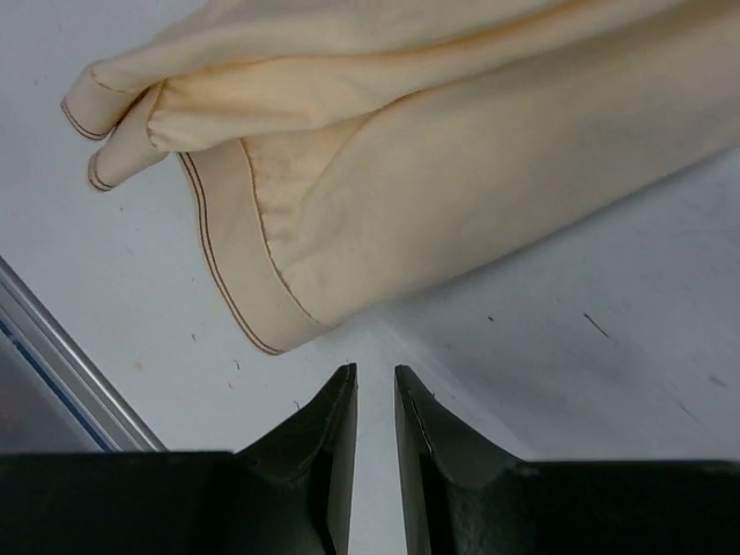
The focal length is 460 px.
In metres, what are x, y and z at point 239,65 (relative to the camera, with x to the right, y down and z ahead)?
(-0.039, -0.061, 0.125)

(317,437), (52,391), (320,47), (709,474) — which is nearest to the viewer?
(709,474)

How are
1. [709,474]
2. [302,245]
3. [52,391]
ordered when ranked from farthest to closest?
[52,391]
[302,245]
[709,474]

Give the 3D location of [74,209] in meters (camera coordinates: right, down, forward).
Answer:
(-0.173, -0.042, 0.255)

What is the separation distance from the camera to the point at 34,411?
39.9cm

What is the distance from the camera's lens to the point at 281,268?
0.16 meters

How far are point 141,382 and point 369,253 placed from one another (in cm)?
21.9

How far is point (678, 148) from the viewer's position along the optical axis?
10.3 centimetres

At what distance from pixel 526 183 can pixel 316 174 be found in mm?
69

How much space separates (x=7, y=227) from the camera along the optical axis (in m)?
0.30

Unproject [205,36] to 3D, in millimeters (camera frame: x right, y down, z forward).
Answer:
(-45, -64, 116)

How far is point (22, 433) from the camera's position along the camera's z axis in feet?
1.45

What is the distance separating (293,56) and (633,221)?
0.325 ft

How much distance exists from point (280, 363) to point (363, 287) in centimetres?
8.3

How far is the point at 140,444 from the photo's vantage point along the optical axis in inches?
12.57

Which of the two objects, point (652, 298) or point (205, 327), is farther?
point (205, 327)

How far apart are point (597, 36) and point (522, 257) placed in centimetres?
6.1

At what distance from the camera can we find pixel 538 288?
0.14 m

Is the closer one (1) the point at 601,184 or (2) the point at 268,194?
(1) the point at 601,184

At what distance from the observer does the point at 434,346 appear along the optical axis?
0.544ft

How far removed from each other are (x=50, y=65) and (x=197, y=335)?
5.85 inches

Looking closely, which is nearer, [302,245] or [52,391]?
[302,245]

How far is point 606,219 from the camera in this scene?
12.2 cm
